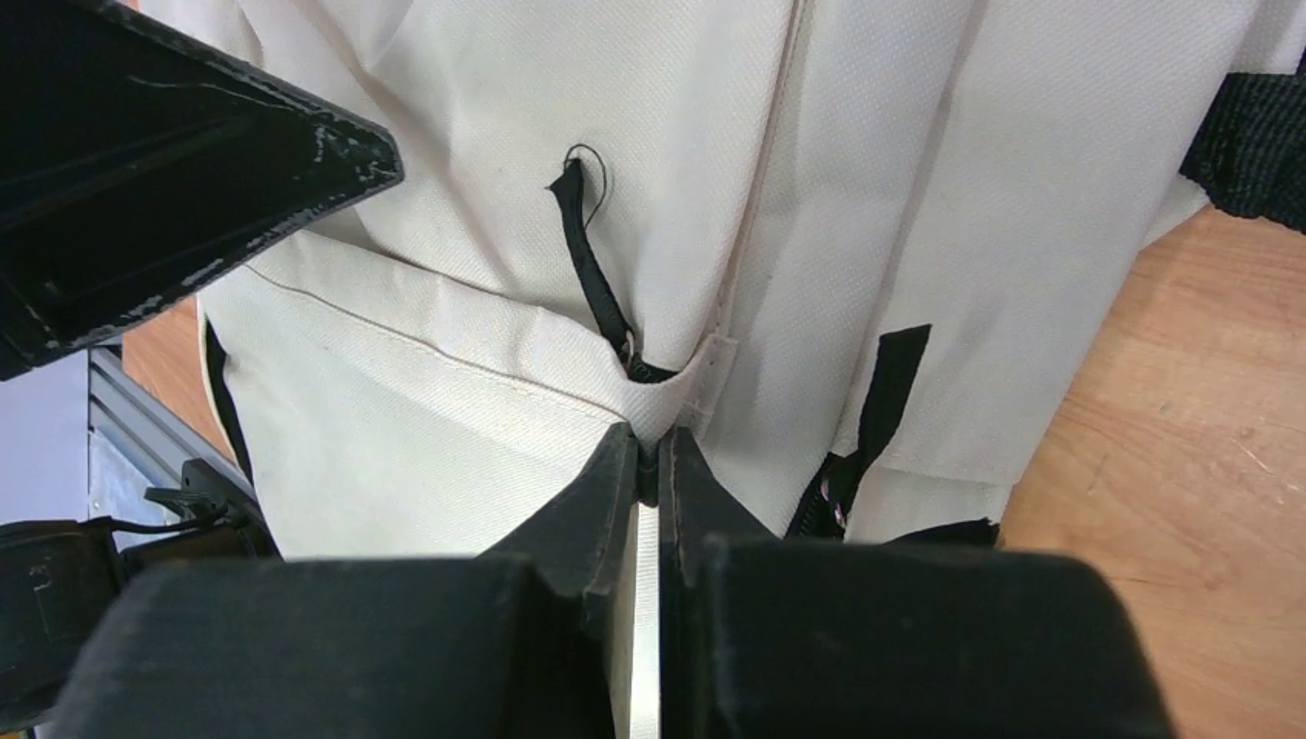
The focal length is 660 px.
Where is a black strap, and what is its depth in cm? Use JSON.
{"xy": [1245, 162], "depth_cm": 13.1}
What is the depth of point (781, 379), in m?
0.145
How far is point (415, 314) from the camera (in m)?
0.187
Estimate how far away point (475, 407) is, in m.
0.179
